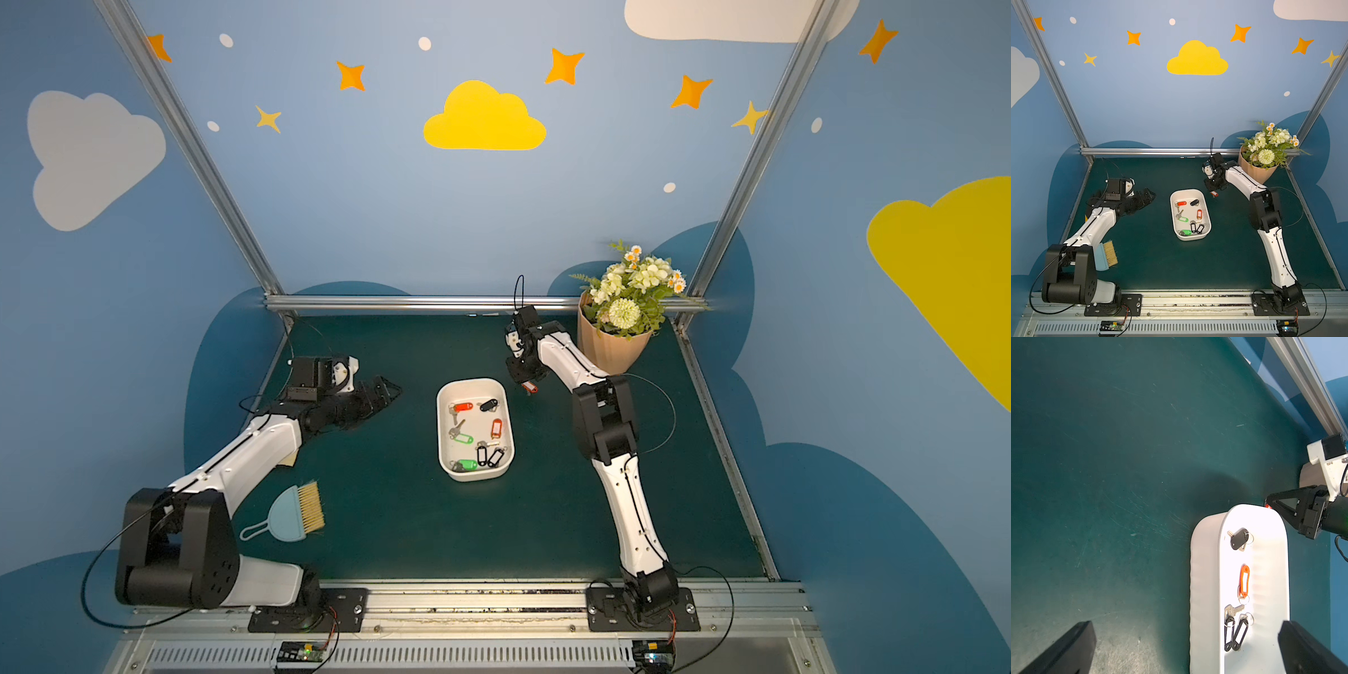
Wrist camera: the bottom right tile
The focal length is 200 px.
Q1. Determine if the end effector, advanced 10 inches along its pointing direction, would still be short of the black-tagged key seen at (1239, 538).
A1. No

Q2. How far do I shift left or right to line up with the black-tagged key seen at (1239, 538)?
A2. Close to 8.4 centimeters to the right.

